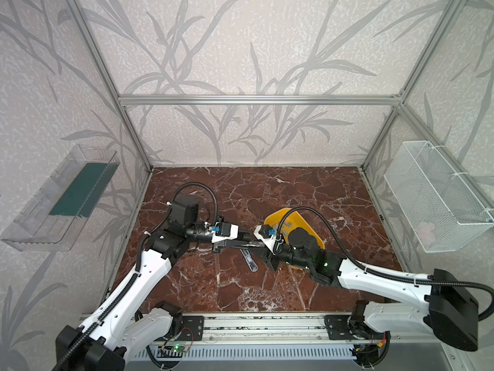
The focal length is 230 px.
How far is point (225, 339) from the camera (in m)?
0.74
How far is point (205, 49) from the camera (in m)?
0.83
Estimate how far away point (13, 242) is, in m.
0.54
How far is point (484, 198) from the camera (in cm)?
63.9
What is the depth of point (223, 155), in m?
1.23
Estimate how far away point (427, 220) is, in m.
0.81
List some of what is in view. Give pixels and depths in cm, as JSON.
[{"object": "pink object in basket", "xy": [426, 231], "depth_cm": 74.5}, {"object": "small green circuit board", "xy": [177, 347], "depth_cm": 72.3}, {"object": "white wire mesh basket", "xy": [449, 224], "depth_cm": 62.3}]
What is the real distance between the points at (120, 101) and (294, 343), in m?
1.11
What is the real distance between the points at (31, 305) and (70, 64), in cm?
72.2
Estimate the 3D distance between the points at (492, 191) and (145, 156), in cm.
135.8
